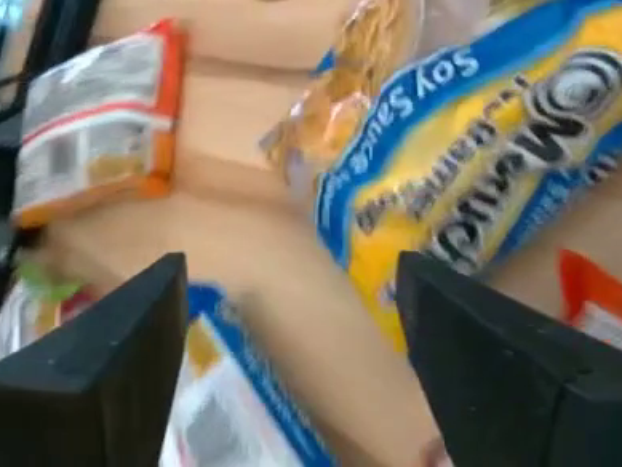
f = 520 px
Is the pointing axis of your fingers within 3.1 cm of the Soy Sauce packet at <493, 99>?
Nope.
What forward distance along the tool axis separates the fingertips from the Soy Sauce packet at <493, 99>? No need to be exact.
The Soy Sauce packet at <493, 99>: 5 cm.
